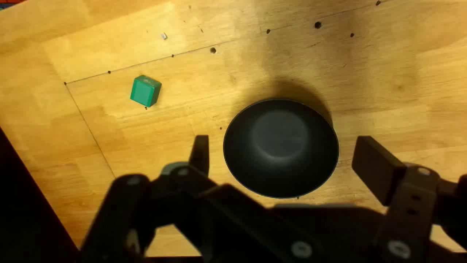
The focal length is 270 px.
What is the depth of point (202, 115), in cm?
46.0
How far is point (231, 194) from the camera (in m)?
0.091
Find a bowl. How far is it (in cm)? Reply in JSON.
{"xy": [281, 132], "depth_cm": 43.5}
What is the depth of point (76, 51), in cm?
46.6
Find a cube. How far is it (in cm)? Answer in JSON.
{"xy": [145, 91], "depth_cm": 43.1}
